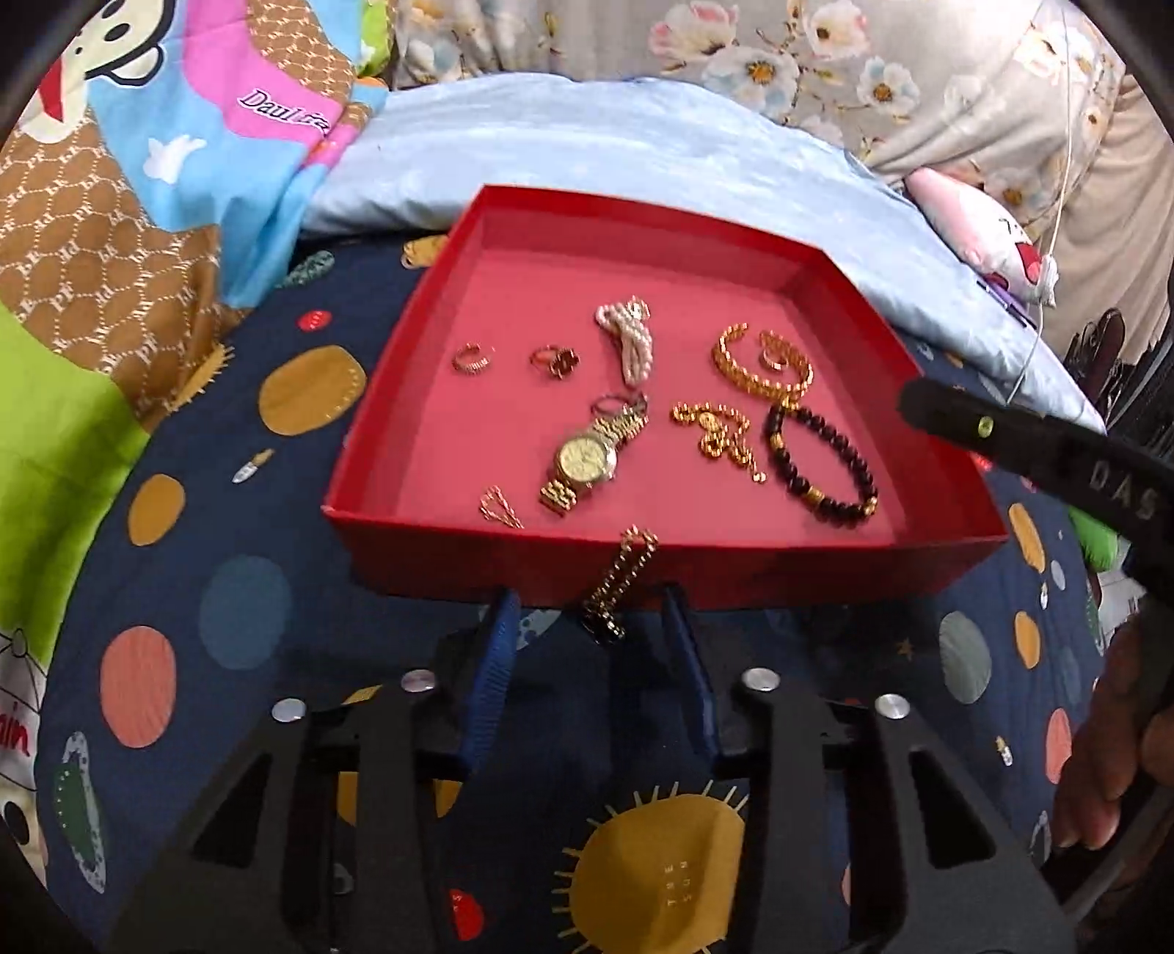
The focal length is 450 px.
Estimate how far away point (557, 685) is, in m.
0.12
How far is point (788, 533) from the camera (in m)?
0.17
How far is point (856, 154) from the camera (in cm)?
75.5
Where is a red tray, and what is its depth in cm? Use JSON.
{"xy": [523, 273], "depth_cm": 25.5}
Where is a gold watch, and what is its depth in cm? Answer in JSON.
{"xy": [585, 461], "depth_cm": 16.0}
